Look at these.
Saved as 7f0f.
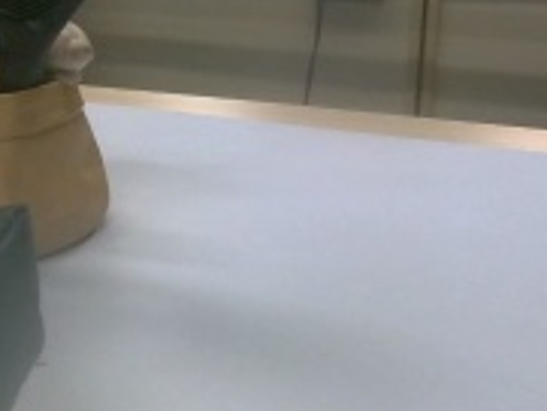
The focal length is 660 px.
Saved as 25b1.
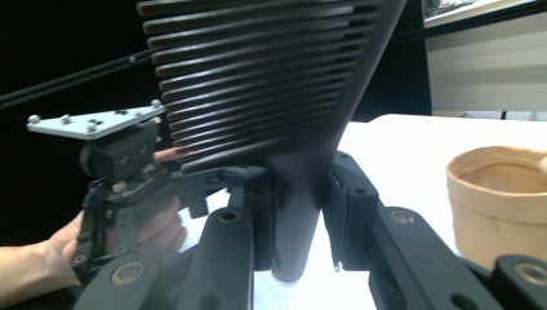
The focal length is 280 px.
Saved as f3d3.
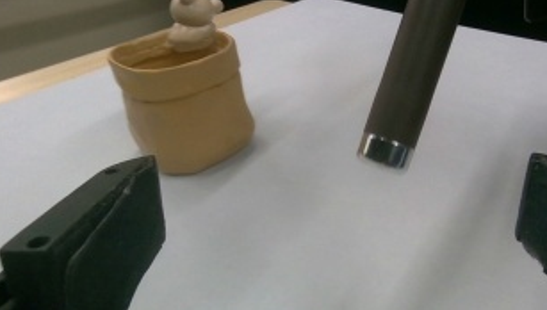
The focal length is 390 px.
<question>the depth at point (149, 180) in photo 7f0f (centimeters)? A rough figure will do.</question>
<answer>Depth: 38 cm.</answer>
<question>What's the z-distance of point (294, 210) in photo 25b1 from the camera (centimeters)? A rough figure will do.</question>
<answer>The camera is 9 cm from point (294, 210) in photo 25b1.</answer>
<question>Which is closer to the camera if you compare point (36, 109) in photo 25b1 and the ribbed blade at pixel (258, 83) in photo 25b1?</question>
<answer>I'd say the ribbed blade at pixel (258, 83) in photo 25b1.</answer>
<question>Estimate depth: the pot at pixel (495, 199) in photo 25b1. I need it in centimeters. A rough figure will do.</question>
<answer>It's 17 cm away.</answer>
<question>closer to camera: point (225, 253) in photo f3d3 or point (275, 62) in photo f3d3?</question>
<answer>Closer: point (225, 253) in photo f3d3</answer>
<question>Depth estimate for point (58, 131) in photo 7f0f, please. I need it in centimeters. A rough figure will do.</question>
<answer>The camera is 29 cm from point (58, 131) in photo 7f0f.</answer>
